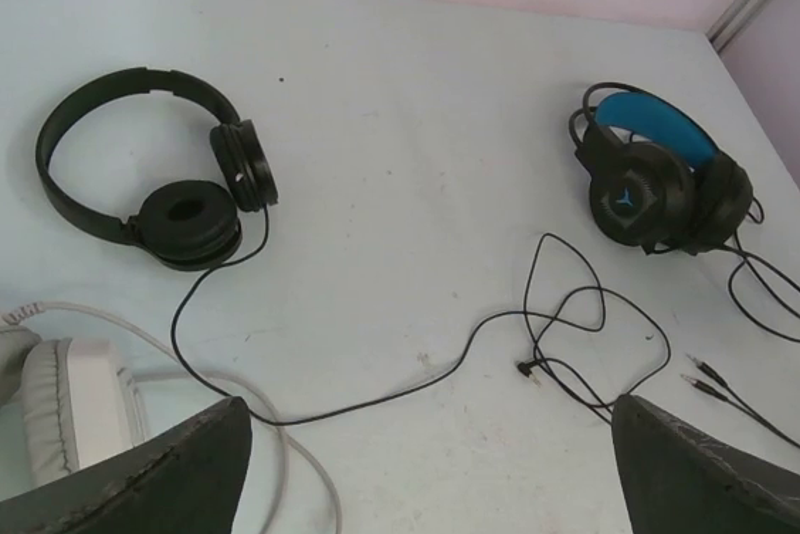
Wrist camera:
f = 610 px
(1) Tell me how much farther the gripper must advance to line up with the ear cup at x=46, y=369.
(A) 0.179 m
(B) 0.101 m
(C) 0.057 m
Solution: B
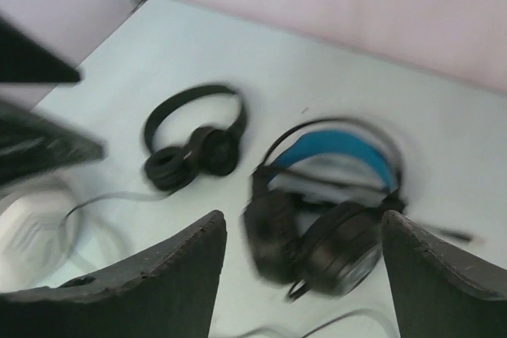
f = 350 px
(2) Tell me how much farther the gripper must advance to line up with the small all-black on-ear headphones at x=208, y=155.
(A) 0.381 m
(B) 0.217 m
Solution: B
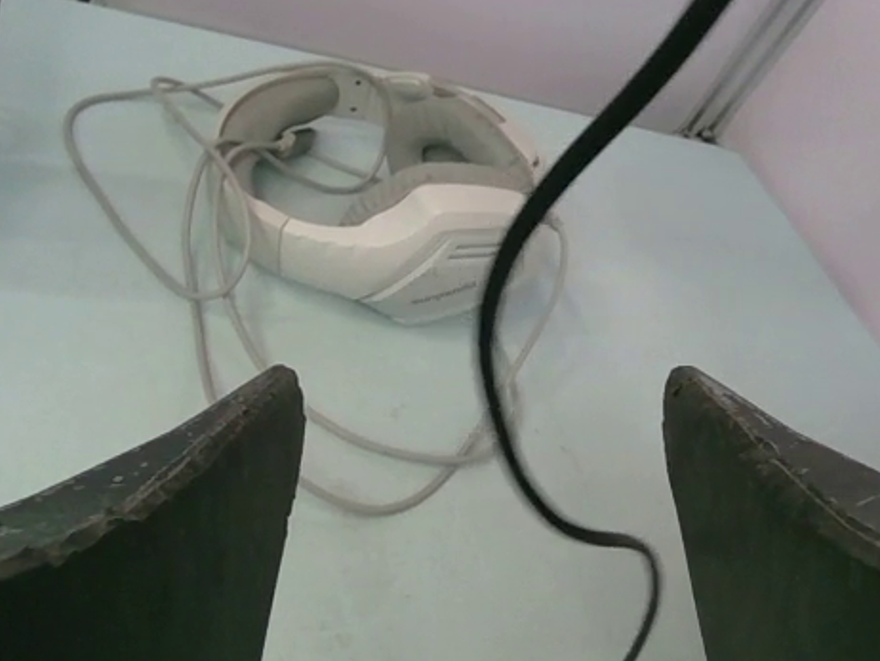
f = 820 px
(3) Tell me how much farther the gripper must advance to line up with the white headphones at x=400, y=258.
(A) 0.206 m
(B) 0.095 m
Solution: A
